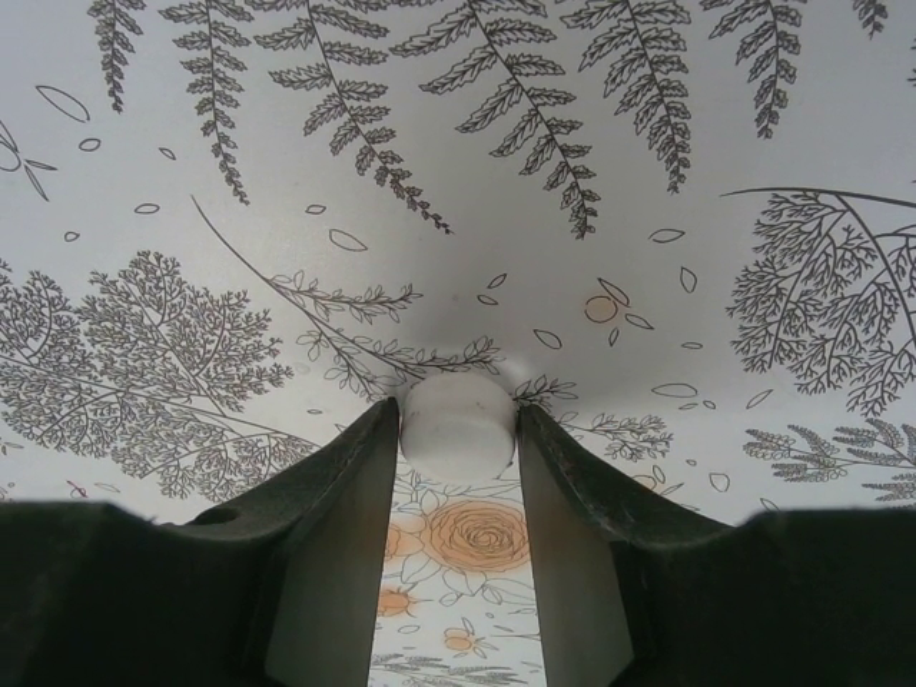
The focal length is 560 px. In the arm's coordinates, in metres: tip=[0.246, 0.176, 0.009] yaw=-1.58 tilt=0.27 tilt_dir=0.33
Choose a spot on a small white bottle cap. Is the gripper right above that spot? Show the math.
Small white bottle cap: at (460, 415)
Where the gripper would land: (454, 413)
Error right in the image ≈ 0.003 m
Error up in the image ≈ 0.009 m
Image right, in the arm's axes = (cos(yaw), sin(yaw)) = (cos(-1.58), sin(-1.58)) = (-0.009, -1.000)
Image up, in the arm's axes = (-sin(yaw), cos(yaw)) = (1.000, -0.009)
Move = error right × image right + error up × image up = 0.003 × (-0.009, -1.000) + 0.009 × (1.000, -0.009) = (0.009, -0.003) m
New position = tip + move = (0.246, 0.176) + (0.009, -0.003) = (0.255, 0.173) m
Length of the move = √(0.009² + (-0.003)²) = 0.009 m
Lined up (within 0.02 m)? 0.009 < 0.02, so yes
